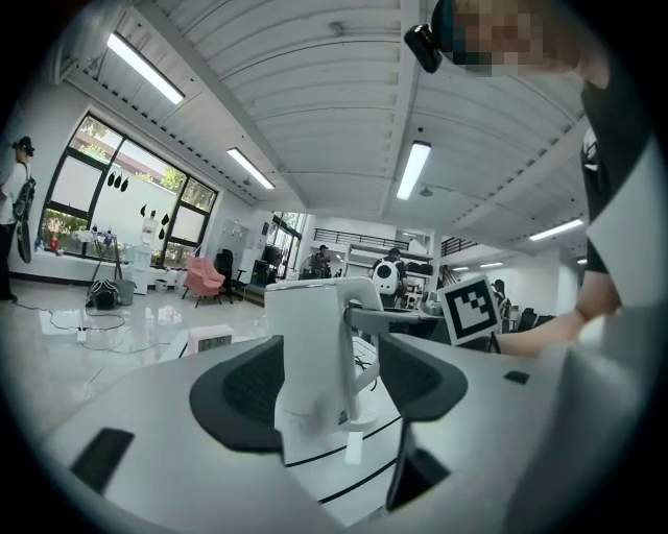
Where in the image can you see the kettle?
(312, 343)

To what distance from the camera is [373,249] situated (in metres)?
3.360

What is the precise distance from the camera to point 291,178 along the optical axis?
116.13 inches

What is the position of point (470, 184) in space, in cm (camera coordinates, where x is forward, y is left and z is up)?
(185.3, -216.5, 123.5)

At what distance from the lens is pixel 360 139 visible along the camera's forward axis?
1713 mm

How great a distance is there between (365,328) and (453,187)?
3.034 meters

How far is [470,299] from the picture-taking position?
0.464 ft

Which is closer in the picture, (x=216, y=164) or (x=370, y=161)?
(x=370, y=161)

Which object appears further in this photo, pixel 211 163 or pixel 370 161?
pixel 211 163

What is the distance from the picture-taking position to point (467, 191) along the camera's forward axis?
2.037 m

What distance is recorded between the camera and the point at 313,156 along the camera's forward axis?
88.05 inches

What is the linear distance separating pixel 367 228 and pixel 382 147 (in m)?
3.047

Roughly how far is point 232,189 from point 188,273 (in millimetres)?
2372

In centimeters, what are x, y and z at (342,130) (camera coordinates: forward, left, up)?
(163.1, -13.2, 164.8)

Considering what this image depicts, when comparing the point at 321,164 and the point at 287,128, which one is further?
the point at 321,164

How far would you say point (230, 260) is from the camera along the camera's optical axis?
10.758 feet

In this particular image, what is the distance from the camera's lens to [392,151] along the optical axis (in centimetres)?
164.4

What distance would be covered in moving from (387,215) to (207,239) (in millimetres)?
4384
